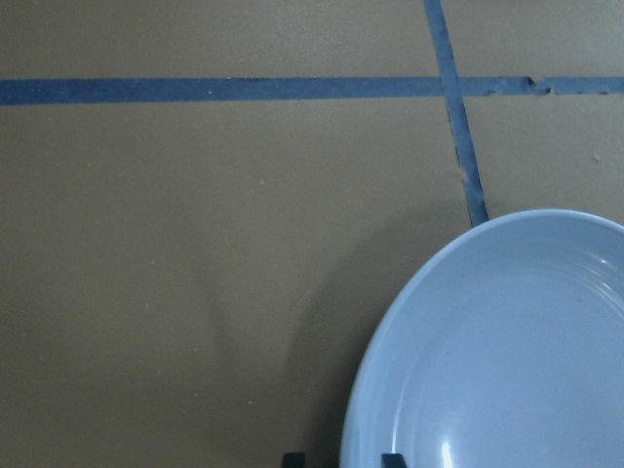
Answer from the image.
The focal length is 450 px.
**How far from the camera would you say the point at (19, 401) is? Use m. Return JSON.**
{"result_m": 0.144}

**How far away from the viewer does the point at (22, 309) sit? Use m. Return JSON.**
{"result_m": 0.148}

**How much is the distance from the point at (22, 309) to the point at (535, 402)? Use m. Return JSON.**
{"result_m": 0.201}

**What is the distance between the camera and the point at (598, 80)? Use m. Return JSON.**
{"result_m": 0.245}

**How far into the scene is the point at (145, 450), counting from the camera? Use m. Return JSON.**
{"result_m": 0.152}

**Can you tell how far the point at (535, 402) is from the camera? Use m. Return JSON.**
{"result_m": 0.194}

